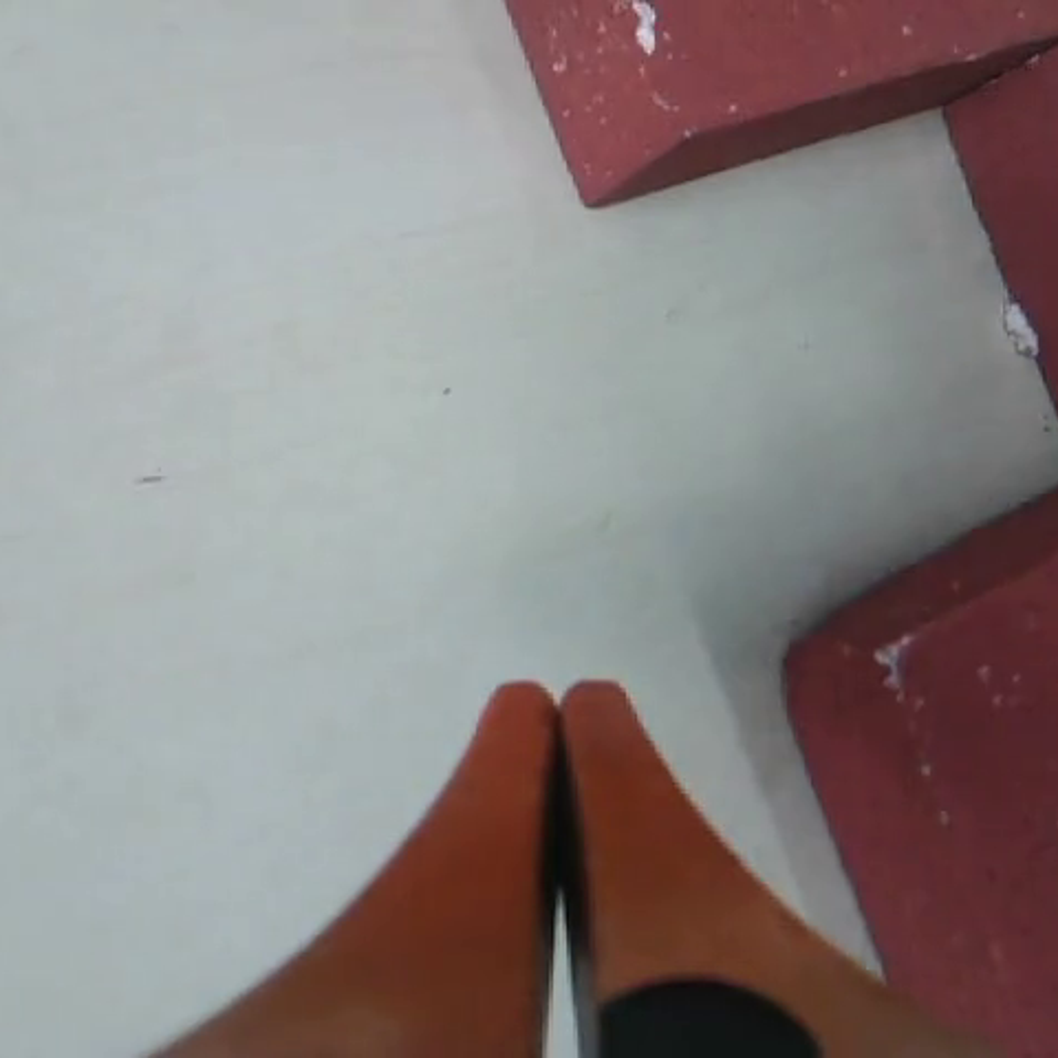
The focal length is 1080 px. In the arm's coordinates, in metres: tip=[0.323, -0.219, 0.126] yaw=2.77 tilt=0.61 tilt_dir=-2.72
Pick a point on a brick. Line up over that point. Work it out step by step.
Brick: pixel (1026, 717)
Spot straight below the gripper: (285, 659)
Error right in the picture: about 0.160 m
Error up in the picture: about -0.014 m
Picture right, in the arm's axes = (cos(yaw), sin(yaw)) = (cos(2.77), sin(2.77)) = (-0.932, 0.363)
Picture up, in the arm's axes = (-sin(yaw), cos(yaw)) = (-0.363, -0.932)
Move = error right * picture right + error up * picture up = 0.160 * (-0.932, 0.363) + (-0.014) * (-0.363, -0.932) = (-0.144, 0.071) m
New position = tip + move = (0.323, -0.219) + (-0.144, 0.071) = (0.179, -0.148) m
Length of the move = sqrt((-0.144)^2 + 0.071^2) = 0.161 m
Lined up before moving (within 0.02 m)? 0.161 >= 0.02, so no
